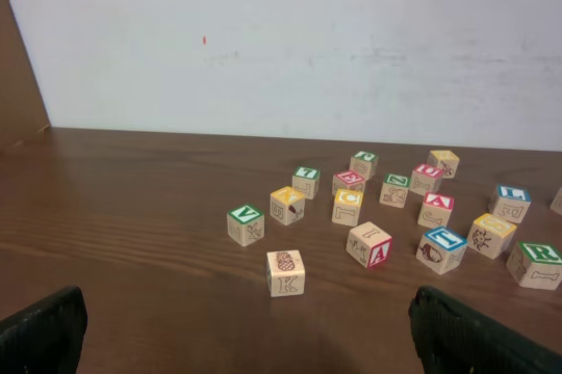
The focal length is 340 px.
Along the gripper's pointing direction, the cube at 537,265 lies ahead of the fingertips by 6 inches.
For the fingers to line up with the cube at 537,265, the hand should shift 10 inches to the right.
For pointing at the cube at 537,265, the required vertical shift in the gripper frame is down.
